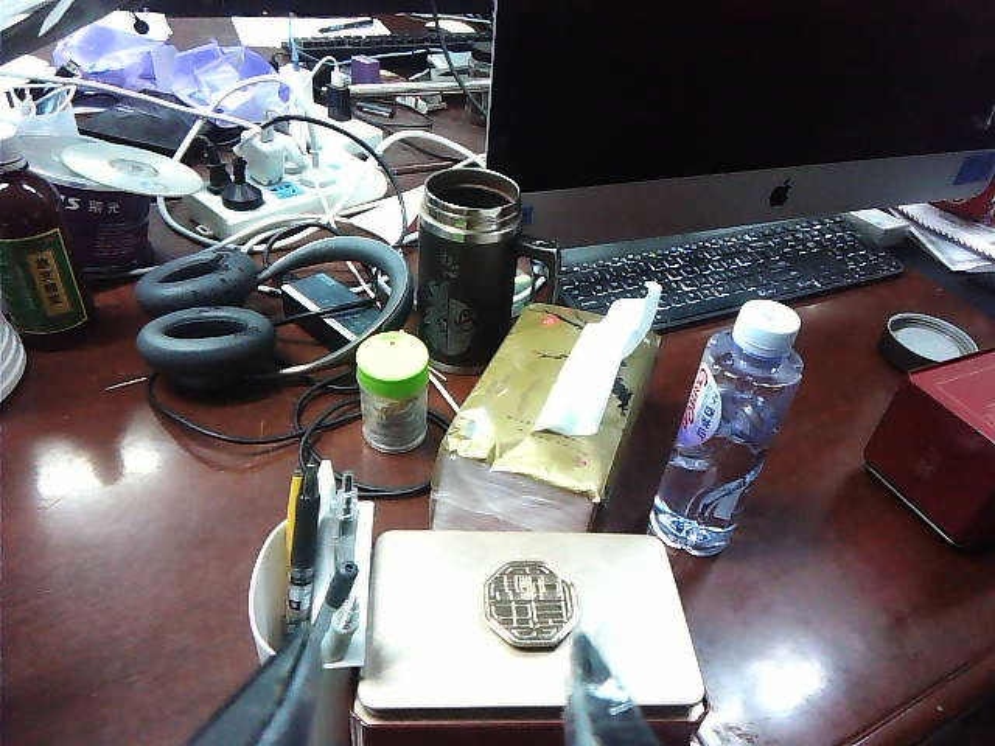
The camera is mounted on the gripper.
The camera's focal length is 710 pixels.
fingertip proximity the pen holder at (268, 605) or the tissue pack at (532, 411) - The pen holder
forward end effector travel left to the pale lid at (420, 622) - 15.2 cm
L/R of the pale lid at (420, 622) w.r.t. gripper - Left
